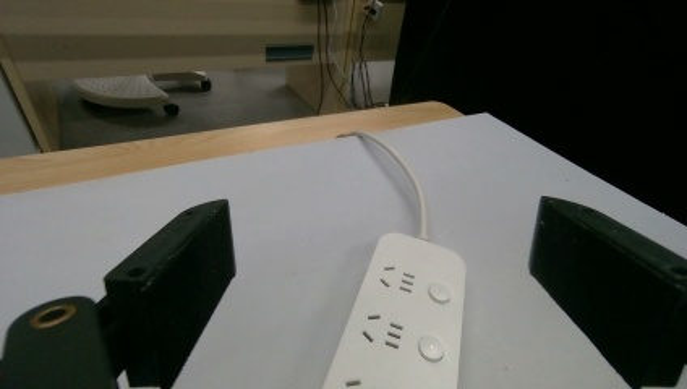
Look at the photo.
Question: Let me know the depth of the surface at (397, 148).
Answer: 434 millimeters.

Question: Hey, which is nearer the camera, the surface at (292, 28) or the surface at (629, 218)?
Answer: The surface at (629, 218).

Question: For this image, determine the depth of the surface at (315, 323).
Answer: 239 millimeters.

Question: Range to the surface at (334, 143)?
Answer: 424 millimeters.

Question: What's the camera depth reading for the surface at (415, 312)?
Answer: 218 millimeters.

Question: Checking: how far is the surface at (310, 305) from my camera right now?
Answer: 249 millimeters.

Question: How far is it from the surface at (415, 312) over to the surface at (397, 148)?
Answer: 253 millimeters.

